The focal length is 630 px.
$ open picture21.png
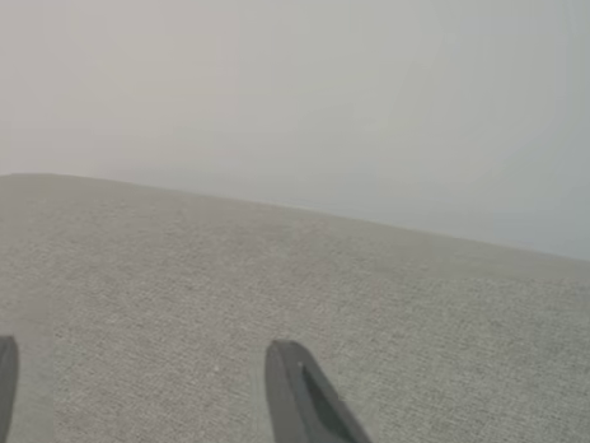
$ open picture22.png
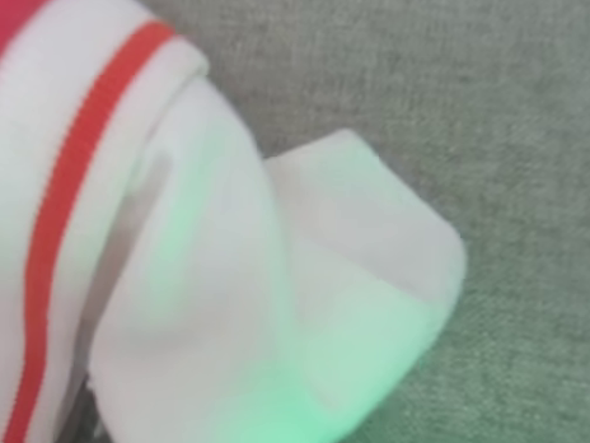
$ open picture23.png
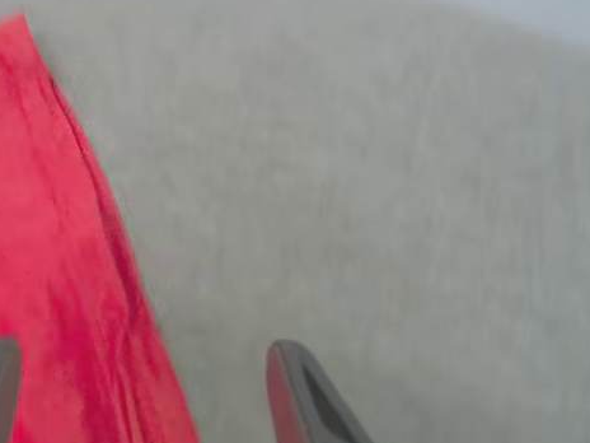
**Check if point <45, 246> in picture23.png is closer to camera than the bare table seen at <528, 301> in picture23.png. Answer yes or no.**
yes

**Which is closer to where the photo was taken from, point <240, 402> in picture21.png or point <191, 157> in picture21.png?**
point <240, 402> in picture21.png

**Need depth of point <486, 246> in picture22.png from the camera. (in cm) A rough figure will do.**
11

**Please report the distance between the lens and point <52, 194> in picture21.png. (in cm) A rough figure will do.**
51

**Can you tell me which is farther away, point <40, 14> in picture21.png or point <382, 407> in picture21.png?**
point <40, 14> in picture21.png

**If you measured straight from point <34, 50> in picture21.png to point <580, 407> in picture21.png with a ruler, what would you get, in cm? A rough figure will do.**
60

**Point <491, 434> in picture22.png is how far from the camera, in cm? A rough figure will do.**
10

